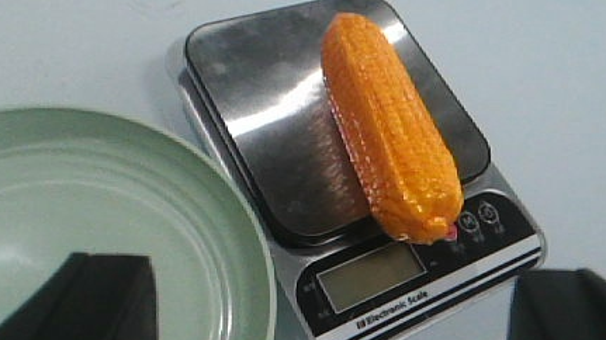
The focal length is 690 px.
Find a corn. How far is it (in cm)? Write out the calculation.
Pixel: (404, 163)
Edge pixels: (346, 144), (427, 112)
Size in the image = √((427 - 346)² + (144 - 112)²) = 87 px
Physical size ≈ 4.3 cm
Distance = focal length × physical size / size in the image = 690 × 4.3 / 87 = 34.1 cm
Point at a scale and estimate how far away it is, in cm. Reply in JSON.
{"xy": [363, 290], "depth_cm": 33.4}
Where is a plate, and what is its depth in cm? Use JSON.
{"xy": [3, 191], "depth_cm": 33.4}
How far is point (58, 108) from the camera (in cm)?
34.1
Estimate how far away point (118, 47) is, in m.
0.414
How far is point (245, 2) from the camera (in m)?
0.463
